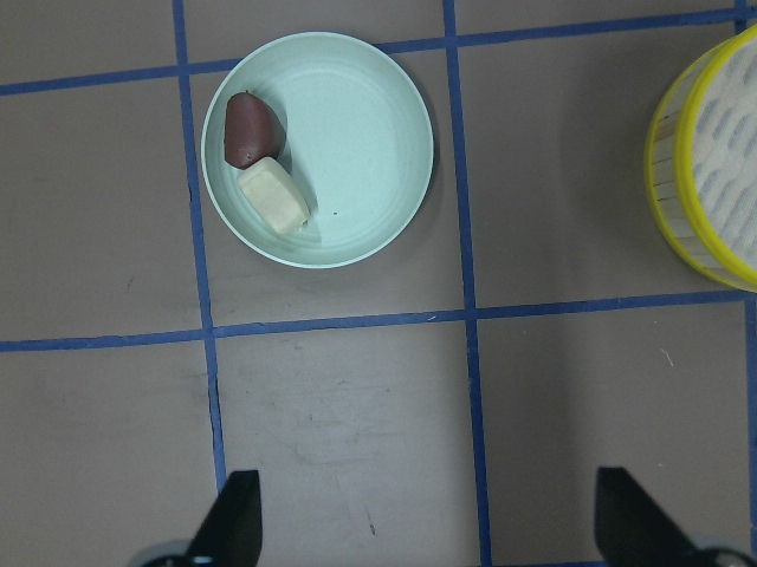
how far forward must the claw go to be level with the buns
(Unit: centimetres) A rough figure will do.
30 cm
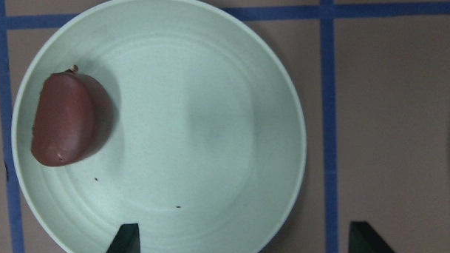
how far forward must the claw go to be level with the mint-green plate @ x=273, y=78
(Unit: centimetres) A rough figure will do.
8 cm
